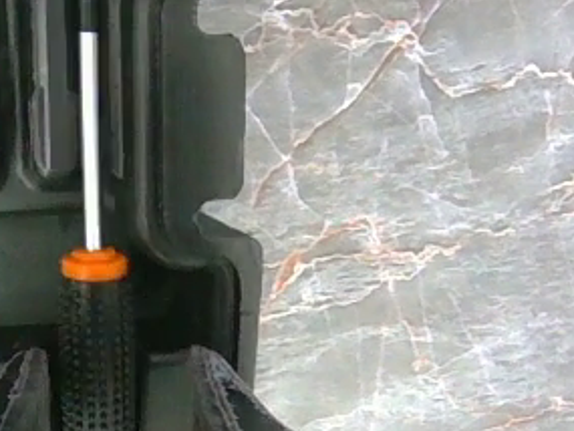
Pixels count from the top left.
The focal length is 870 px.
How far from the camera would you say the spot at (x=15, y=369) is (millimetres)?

It's 125 mm away.

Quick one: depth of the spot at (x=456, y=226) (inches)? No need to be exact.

The depth is 8 in.

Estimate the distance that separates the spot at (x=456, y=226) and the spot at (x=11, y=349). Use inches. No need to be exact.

Estimated: 4 in.

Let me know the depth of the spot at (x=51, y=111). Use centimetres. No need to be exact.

Estimated at 14 cm.

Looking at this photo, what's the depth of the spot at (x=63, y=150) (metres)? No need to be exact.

The depth is 0.14 m.

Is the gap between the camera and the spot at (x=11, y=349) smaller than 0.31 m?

yes

